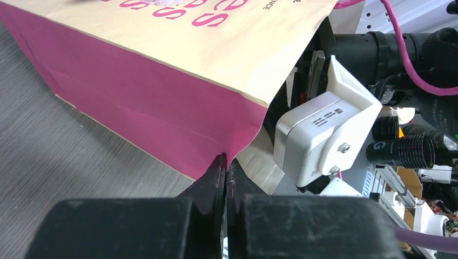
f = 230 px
The black paper cup at 406,152 width? Use a full sentence.
=> The estimated width of the black paper cup at 406,152 is 7.5 cm.
Estimate the camera's range to the black paper cup at 406,152. Use a full sentence.
=> The black paper cup at 406,152 appears at a camera distance of 61.2 cm.
